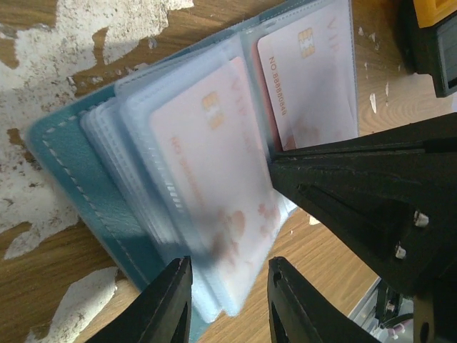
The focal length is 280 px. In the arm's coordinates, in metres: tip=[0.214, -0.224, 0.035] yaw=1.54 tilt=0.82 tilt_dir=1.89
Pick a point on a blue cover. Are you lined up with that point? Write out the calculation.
Blue cover: at (58, 142)
Going straight down, the gripper lands at: (211, 265)
Offset right in the picture ≈ -0.041 m
Offset up in the picture ≈ 0.047 m
Picture right, in the arm's axes = (cos(yaw), sin(yaw)) = (cos(1.54), sin(1.54)) = (0.031, 1.000)
Picture up, in the arm's axes = (-sin(yaw), cos(yaw)) = (-1.000, 0.031)
Move = offset right × picture right + offset up × picture up = -0.041 × (0.031, 1.000) + 0.047 × (-1.000, 0.031) = (-0.048, -0.040) m
Target = tip + move = (0.214, -0.224) + (-0.048, -0.040) = (0.166, -0.264) m
Length of the move = √((-0.048)² + (-0.040)²) = 0.062 m
Lined up (within 0.02 m)? 0.062 ≥ 0.02, so no
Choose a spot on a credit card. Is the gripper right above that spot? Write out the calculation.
Credit card: at (205, 130)
Going straight down, the gripper lands at: (211, 265)
Offset right in the picture ≈ 0.000 m
Offset up in the picture ≈ 0.049 m
Picture right, in the arm's axes = (cos(yaw), sin(yaw)) = (cos(1.54), sin(1.54)) = (0.031, 1.000)
Picture up, in the arm's axes = (-sin(yaw), cos(yaw)) = (-1.000, 0.031)
Move = offset right × picture right + offset up × picture up = 0.000 × (0.031, 1.000) + 0.049 × (-1.000, 0.031) = (-0.049, 0.002) m
Target = tip + move = (0.214, -0.224) + (-0.049, 0.002) = (0.165, -0.222) m
Length of the move = √((-0.049)² + 0.002²) = 0.049 m
Lined up (within 0.02 m)? 0.049 ≥ 0.02, so no
